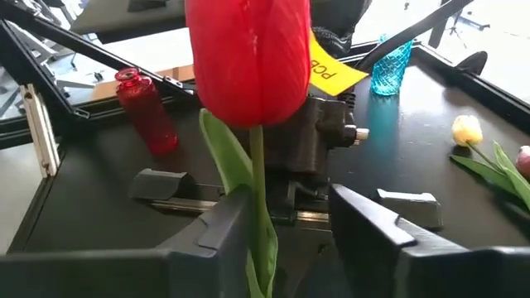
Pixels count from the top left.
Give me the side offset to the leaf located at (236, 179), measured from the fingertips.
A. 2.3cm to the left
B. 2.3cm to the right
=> A
